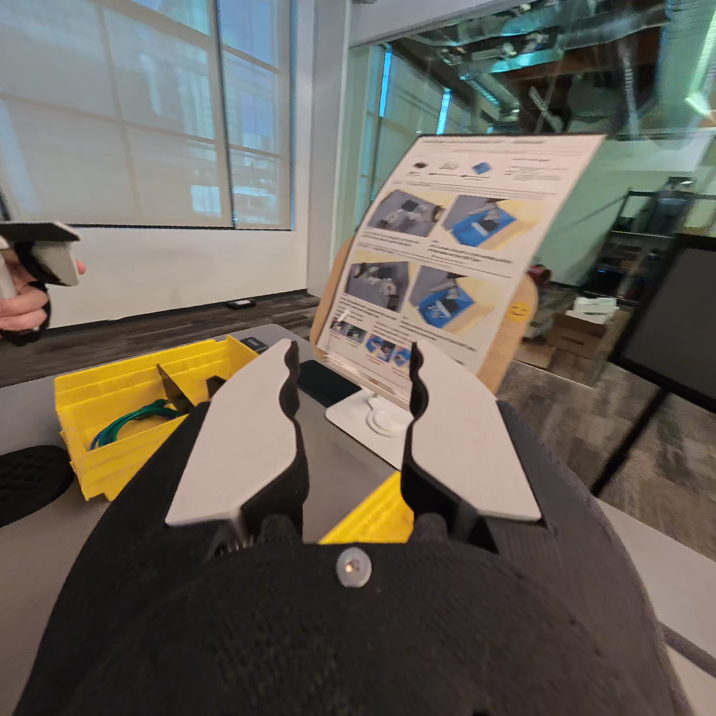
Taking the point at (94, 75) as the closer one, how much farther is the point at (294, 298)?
roughly 1.69 m
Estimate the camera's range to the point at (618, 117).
roughly 4.75 m
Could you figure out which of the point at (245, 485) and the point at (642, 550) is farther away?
the point at (642, 550)
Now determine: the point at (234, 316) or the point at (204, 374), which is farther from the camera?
the point at (234, 316)
